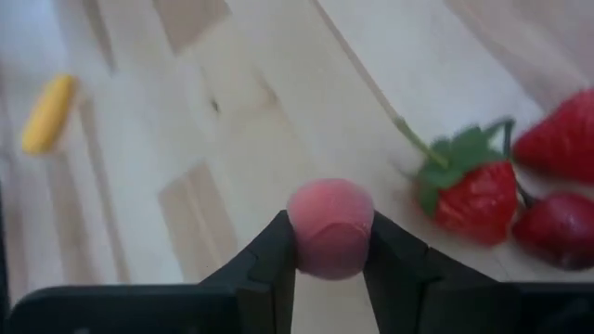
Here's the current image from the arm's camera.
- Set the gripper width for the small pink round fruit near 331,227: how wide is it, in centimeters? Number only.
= 2.3
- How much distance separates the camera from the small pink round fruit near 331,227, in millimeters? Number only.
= 86
